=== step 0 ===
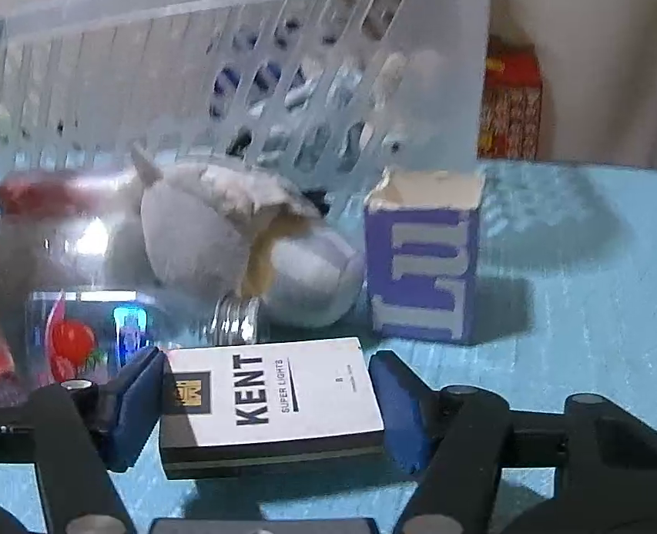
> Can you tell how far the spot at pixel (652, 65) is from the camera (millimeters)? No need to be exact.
About 1012 mm
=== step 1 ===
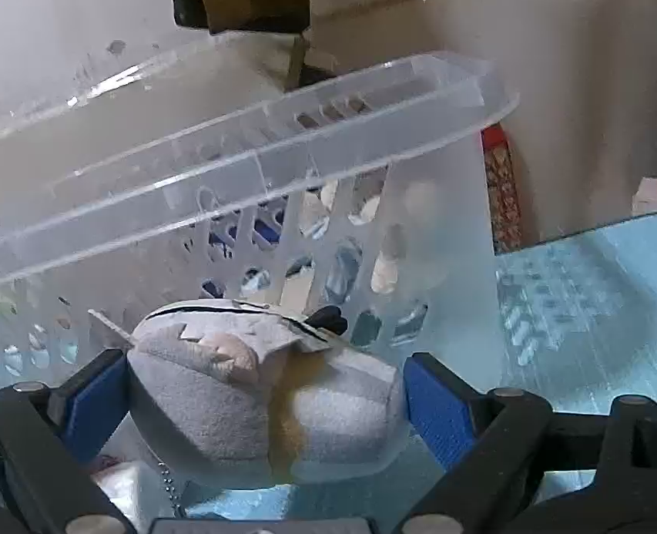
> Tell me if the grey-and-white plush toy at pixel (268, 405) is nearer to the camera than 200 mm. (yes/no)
Yes
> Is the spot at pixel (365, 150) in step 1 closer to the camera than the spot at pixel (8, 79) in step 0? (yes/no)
Yes
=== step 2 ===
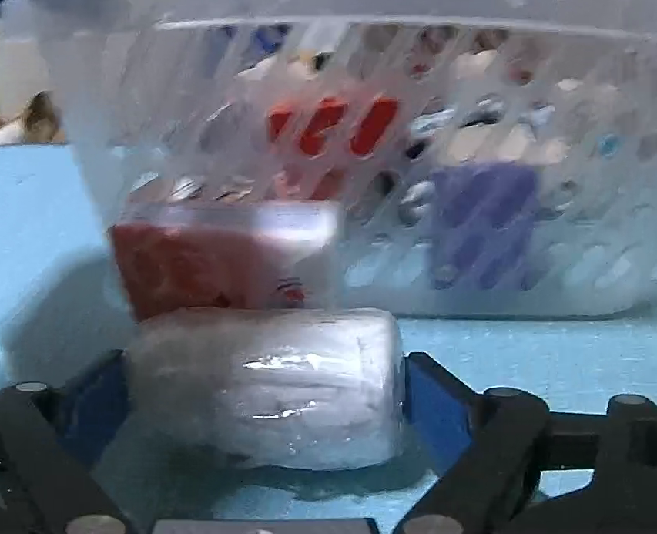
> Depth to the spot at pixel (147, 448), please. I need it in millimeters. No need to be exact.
About 155 mm
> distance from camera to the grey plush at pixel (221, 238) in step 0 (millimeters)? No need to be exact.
About 176 mm
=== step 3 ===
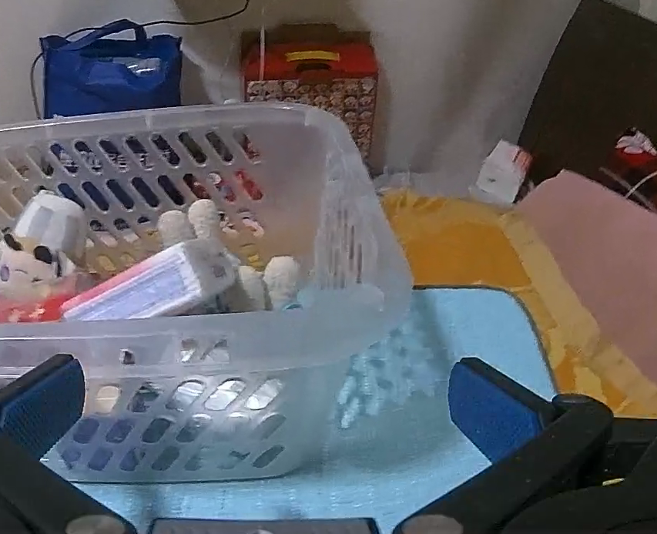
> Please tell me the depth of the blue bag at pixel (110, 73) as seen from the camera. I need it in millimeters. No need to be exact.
About 847 mm
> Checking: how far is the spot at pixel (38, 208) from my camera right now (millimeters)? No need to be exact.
About 296 mm
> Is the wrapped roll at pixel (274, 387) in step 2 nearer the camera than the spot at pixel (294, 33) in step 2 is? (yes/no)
Yes
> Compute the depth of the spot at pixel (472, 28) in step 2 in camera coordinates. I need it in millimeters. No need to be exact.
About 144 mm
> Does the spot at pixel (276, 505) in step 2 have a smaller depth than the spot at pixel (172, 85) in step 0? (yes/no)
Yes
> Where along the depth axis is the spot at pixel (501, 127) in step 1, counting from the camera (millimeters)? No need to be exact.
About 1045 mm
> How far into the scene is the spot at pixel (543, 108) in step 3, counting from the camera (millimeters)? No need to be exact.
About 1163 mm
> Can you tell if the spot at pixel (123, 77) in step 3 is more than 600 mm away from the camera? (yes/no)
Yes
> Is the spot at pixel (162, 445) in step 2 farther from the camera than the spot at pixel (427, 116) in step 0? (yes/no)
No
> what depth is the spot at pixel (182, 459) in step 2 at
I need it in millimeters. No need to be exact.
About 156 mm
